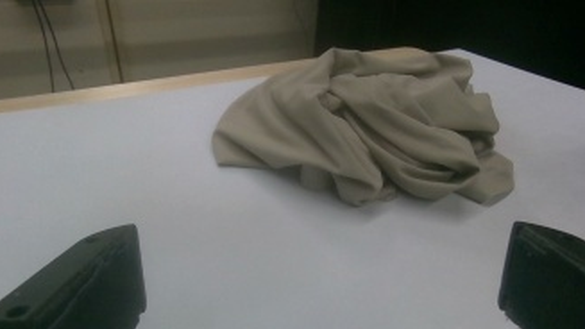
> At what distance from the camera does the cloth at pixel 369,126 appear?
Maybe 29.0 cm.
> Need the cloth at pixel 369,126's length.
I'd say 22.4 cm.
